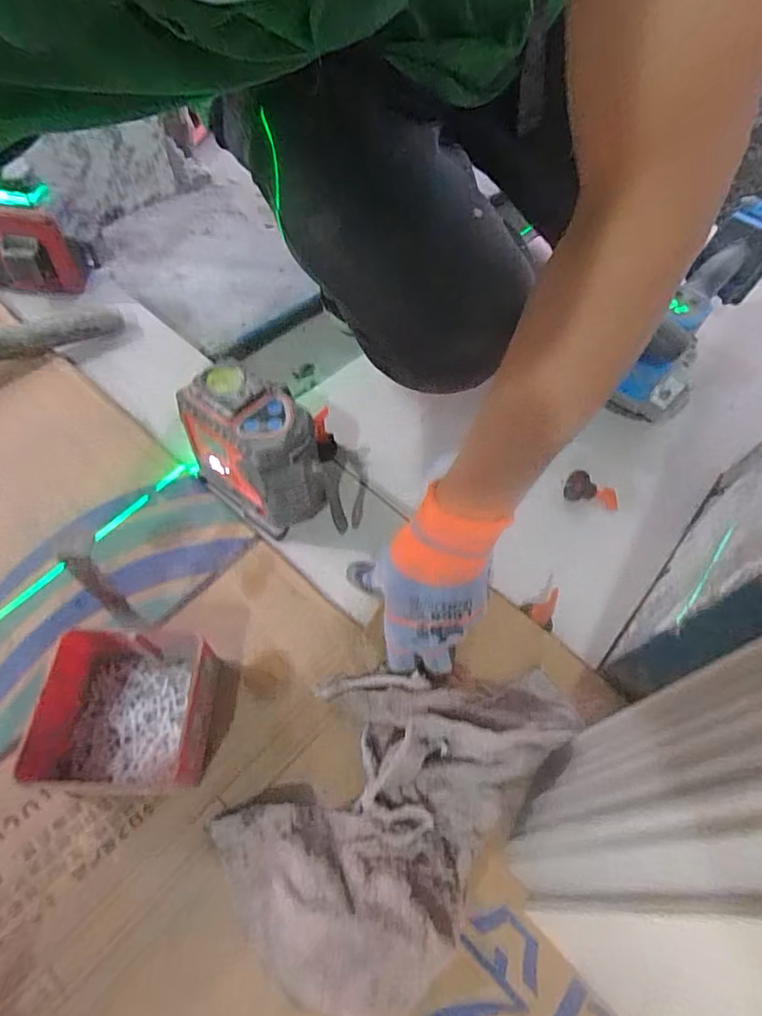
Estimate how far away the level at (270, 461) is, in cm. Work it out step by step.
Endpoints: (217, 362), (281, 538)
Physical size ≈ 16.2 cm
Size in pixels = sqrt((281 - 217)^2 + (538 - 362)^2) = 187 px
Focal length ≈ 510 px
Depth = focal length * physical size / size in pixels = 510 * 16.2 / 187 = 44.2 cm
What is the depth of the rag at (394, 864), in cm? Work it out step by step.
Endpoints: (505, 683), (322, 1015)
Physical size ≈ 25.4 cm
Size in pixels = sqrt((505 - 322)^2 + (1015 - 683)^2) = 379 px
Depth = focal length * physical size / size in pixels = 510 * 25.4 / 379 = 34.2 cm
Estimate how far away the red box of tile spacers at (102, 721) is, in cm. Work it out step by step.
Endpoints: (32, 711), (214, 711)
Physical size ≈ 12.7 cm
Size in pixels = 214 - 32 = 182 px
Depth = focal length * physical size / size in pixels = 510 * 12.7 / 182 = 35.6 cm
